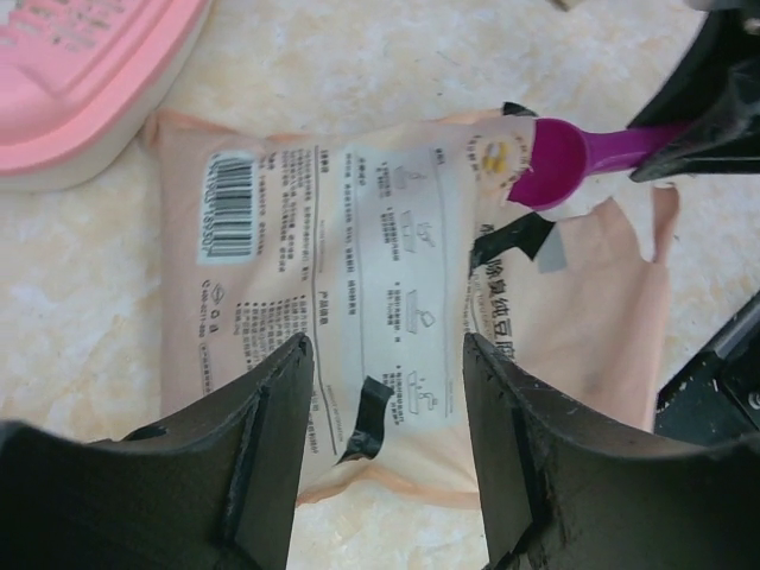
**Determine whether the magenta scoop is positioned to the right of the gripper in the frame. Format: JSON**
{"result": true}

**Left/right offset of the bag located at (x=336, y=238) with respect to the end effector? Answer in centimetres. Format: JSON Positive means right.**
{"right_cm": -2.9}

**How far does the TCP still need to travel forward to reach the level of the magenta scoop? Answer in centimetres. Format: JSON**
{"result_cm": 17.4}

